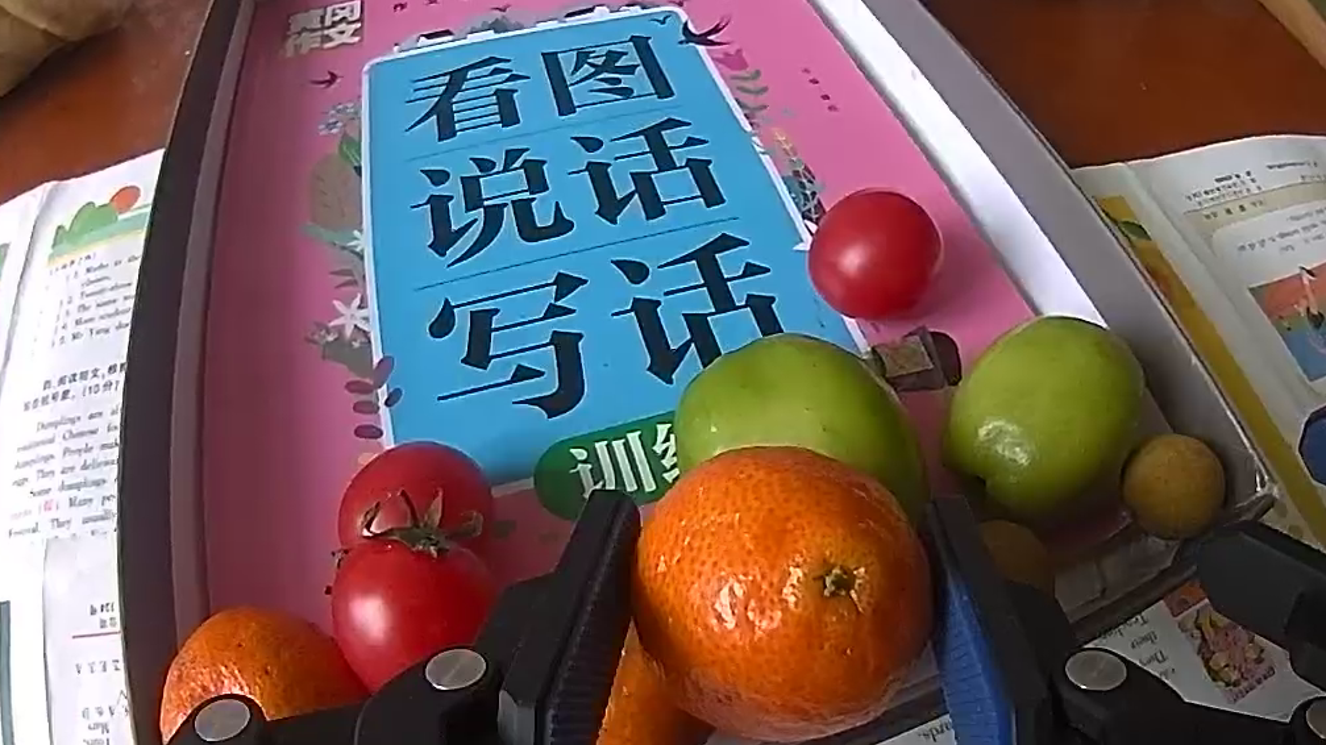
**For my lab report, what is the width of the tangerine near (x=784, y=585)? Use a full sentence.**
The real width of the tangerine near (x=784, y=585) is roughly 1.5 in.

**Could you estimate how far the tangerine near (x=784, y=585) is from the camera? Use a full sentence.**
The tangerine near (x=784, y=585) is at a depth of 3.7 in.

